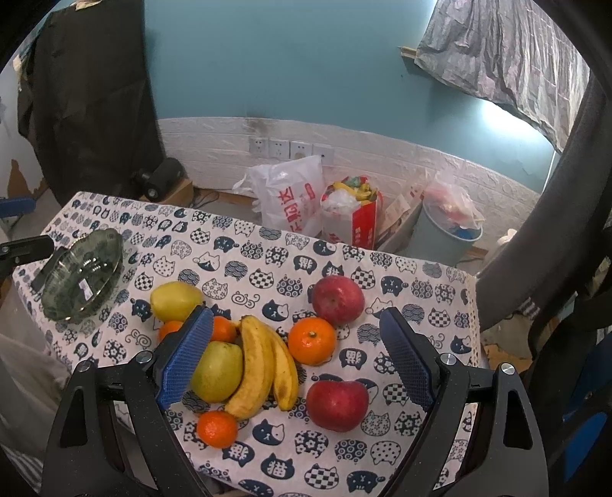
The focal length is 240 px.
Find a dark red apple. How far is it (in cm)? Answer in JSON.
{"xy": [336, 406], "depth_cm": 20.1}
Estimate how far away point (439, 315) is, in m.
0.326
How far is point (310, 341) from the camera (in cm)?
27.0
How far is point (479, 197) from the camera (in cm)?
70.2
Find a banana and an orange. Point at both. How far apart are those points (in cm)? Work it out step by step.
Banana: at (249, 397), depth ≈ 22.7 cm
Orange: at (311, 340), depth ≈ 27.1 cm
Difference in the image plane ≈ 9.2 cm
Depth difference = 27.1 - 22.7 = 4.4 cm
Straight-line distance = sqrt(difference in the image plane^2 + depth difference^2) = sqrt(9.2^2 + 4.4^2) = 10.2 cm
